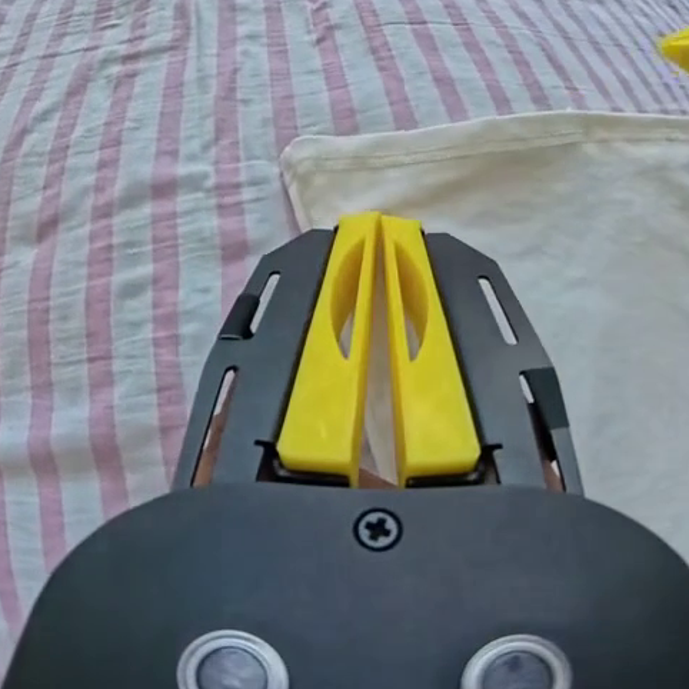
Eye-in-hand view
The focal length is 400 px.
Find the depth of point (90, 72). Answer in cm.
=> Approx. 33.8 cm
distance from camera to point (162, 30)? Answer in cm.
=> Approx. 35.7 cm
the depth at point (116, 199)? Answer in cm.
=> Approx. 32.2 cm
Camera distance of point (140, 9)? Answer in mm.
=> Approx. 358 mm
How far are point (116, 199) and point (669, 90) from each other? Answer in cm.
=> Approx. 79.9 cm
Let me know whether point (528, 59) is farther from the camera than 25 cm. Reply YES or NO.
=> YES
